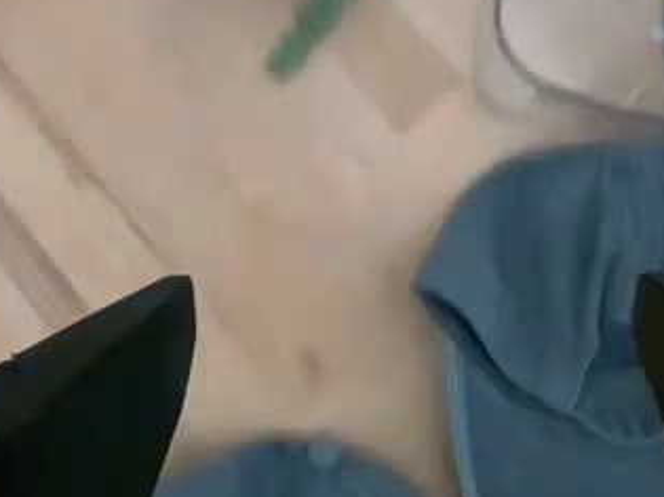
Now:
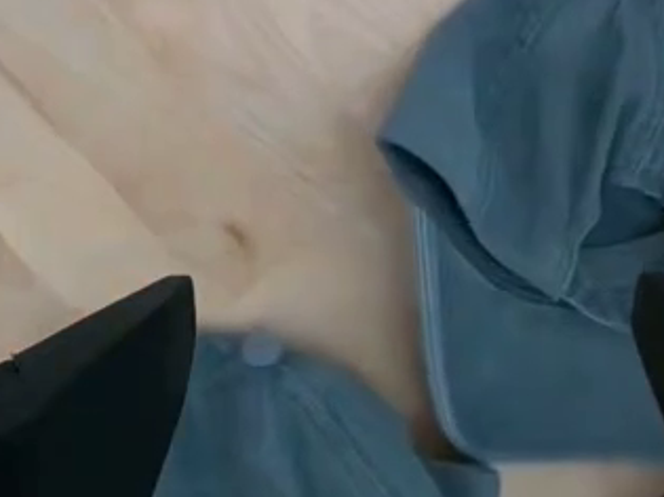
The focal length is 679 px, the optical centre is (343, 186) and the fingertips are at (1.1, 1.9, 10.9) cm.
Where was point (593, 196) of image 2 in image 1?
[592, 330]
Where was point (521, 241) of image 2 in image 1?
[534, 367]
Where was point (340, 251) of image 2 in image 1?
[388, 375]
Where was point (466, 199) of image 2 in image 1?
[485, 333]
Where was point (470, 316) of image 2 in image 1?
[493, 430]
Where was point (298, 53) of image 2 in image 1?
[355, 215]
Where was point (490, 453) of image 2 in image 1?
out of view
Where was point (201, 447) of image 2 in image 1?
out of view
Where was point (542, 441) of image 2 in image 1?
out of view
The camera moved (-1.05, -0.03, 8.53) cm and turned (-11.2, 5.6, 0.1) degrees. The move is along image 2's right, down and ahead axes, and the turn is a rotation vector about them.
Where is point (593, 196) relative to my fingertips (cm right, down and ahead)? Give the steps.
Same point in image 1: (592, 330)
Lens distortion: small
With the camera's turn undone = (592, 330) rotated by (11.2, -5.6, -0.1) degrees = (515, 192)
Parallax in x = 515 - 593 = -78 px
Pixels from centre = 515 - 343 = 172 px
Depth = (focal length × move right - pixels from centre × move ahead) / parallax = (679 × (-1.05) - 172 × 8.53) / (-78) = (-712.95 - 1467.16) / (-78) = -2180.11 / (-78) = 28.0 cm
Right of the camera = (x - centre x) × depth / focal length = (593 - 343) × 28.0 / 679 = 10.3 cm
Down from the camera = (y - centre y) × depth / focal length = (196 - 186) × 28.0 / 679 = 0.4 cm
Offset = (right, down, depth) - fingertips = (10.3, 0.4, 28.0) - (1.1, 1.9, 10.9) = (9.2, -1.5, 17.1) cm
Between the fingers? no
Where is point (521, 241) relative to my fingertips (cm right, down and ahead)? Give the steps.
Same point in image 1: (534, 367)
Lens distortion: small
With the camera's turn undone = (534, 367) rotated by (11.2, -5.6, -0.1) degrees = (459, 228)
Parallax in x = 459 - 521 = -62 px
Pixels from centre = 459 - 343 = 116 px
Depth = (focal length × move right - pixels from centre × move ahead) / parallax = (679 × (-1.05) - 116 × 8.53) / (-62) = (-712.95 - 989.48) / (-62) = -1702.43 / (-62) = 27.5 cm
Right of the camera = (x - centre x) × depth / focal length = (521 - 343) × 27.5 / 679 = 7.2 cm
Down from the camera = (y - centre y) × depth / focal length = (241 - 186) × 27.5 / 679 = 2.2 cm
Offset = (right, down, depth) - fingertips = (7.2, 2.2, 27.5) - (1.1, 1.9, 10.9) = (6.1, 0.3, 16.6) cm
Between the fingers? no
